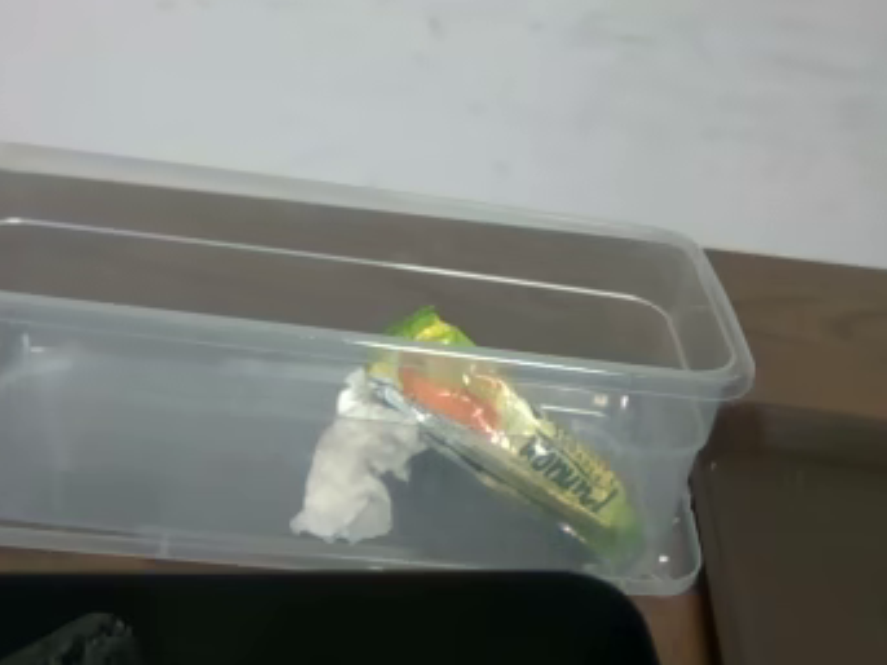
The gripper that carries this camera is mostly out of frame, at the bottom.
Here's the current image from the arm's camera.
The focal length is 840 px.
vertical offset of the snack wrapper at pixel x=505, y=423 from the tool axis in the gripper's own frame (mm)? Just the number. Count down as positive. 69
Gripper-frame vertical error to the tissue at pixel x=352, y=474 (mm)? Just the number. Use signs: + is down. 92
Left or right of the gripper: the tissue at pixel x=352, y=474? left
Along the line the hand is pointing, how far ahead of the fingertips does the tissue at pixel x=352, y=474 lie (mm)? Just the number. 173
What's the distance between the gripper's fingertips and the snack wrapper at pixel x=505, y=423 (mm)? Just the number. 184
